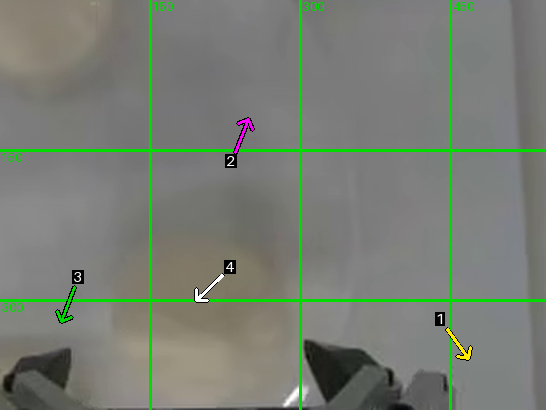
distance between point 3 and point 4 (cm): 6.5
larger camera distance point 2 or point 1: point 1
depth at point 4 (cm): 27.5
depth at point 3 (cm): 24.8
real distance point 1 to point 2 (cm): 18.9
